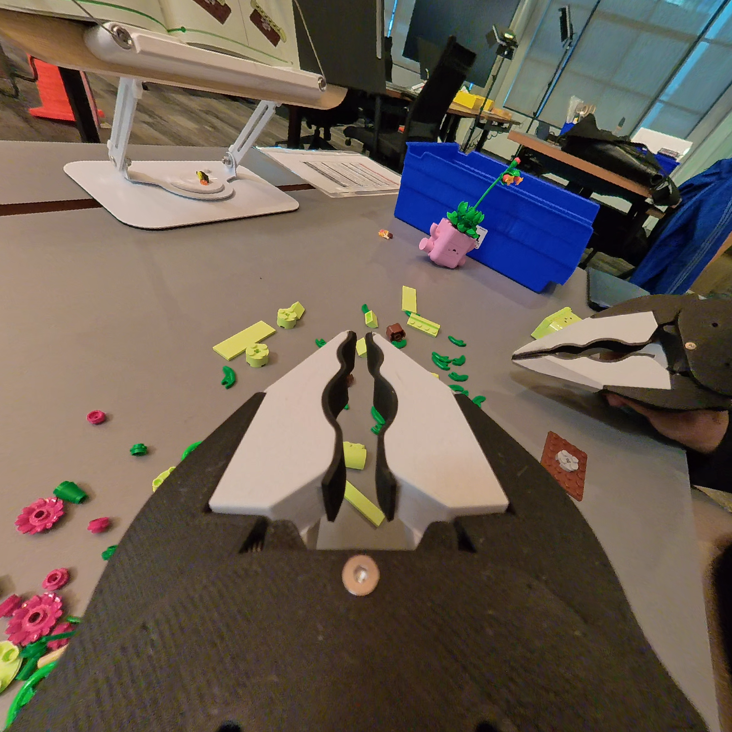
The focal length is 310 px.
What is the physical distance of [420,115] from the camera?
1902mm

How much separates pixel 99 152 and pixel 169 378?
404 mm

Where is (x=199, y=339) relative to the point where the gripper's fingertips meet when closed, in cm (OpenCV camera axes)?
(-12.4, -0.5, 7.7)

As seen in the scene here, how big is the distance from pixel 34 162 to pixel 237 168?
22.7 centimetres

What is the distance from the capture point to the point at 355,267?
1.206 feet

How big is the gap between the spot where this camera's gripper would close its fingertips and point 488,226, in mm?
389

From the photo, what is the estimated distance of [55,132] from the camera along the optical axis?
1.886 m

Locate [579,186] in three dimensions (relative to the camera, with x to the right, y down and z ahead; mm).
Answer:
(990, -833, 1426)

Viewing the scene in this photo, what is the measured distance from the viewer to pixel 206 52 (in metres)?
0.242

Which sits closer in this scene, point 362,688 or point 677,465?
point 362,688

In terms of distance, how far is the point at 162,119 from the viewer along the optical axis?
2569 millimetres

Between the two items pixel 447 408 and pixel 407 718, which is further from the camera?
pixel 447 408

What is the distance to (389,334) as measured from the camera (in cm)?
28.0

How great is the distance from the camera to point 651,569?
0.198 metres

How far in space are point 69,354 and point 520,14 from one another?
7687 mm

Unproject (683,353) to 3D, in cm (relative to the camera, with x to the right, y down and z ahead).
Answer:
(22.8, -0.9, 22.1)

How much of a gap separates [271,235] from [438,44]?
20.703ft

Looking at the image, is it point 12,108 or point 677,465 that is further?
point 12,108

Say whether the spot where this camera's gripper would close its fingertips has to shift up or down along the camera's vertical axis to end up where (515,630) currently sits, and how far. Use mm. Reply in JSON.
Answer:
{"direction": "down", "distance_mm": 53}

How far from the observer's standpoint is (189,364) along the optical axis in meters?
0.213

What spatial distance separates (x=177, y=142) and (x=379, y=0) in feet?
8.892

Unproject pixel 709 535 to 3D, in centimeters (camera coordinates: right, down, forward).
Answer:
(28.7, 14.1, 25.6)

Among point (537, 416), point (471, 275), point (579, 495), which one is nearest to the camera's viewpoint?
point (579, 495)

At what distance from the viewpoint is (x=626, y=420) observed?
301 millimetres

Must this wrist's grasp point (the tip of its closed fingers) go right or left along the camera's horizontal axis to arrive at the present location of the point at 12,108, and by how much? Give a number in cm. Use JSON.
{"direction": "left", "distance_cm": 226.6}

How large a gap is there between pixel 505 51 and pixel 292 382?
419.6cm

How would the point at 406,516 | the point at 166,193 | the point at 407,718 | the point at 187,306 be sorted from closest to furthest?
the point at 407,718, the point at 406,516, the point at 187,306, the point at 166,193
